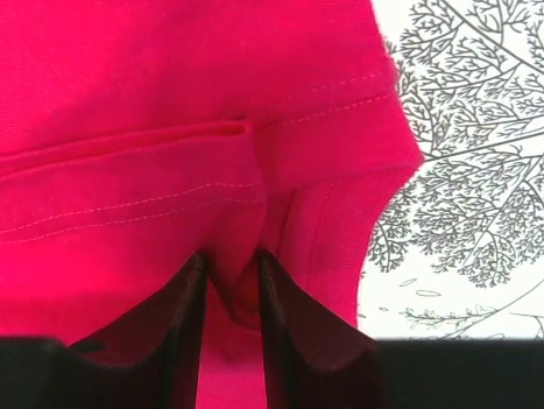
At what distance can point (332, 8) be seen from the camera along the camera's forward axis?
0.11 m

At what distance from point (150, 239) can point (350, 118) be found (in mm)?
70

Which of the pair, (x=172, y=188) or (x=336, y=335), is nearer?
(x=336, y=335)

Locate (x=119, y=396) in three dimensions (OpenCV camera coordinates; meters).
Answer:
(-0.016, 0.020, 0.047)

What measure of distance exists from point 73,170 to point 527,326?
169 mm

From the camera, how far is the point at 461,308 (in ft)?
0.56

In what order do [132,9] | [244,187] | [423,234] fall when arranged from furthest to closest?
[423,234] → [244,187] → [132,9]

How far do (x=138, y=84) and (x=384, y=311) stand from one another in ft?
0.38

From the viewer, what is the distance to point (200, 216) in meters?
0.14

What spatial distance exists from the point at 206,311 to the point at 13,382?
0.13 metres

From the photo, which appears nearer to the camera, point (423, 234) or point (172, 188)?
point (172, 188)

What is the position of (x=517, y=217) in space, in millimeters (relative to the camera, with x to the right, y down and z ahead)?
(77, 4, 149)

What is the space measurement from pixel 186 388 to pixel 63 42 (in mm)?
86

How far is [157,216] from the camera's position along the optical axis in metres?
0.14

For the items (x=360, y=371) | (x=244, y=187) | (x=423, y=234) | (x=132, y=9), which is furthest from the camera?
(x=423, y=234)

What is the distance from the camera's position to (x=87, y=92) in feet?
0.38

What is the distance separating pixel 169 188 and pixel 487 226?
10.0 cm

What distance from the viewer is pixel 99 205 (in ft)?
0.44

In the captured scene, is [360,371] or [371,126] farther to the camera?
[371,126]

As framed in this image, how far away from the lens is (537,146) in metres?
0.14

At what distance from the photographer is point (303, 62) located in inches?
4.58

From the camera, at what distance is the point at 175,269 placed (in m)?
0.15

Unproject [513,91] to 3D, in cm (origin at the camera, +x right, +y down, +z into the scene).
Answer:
(6.4, -3.0, 12.5)
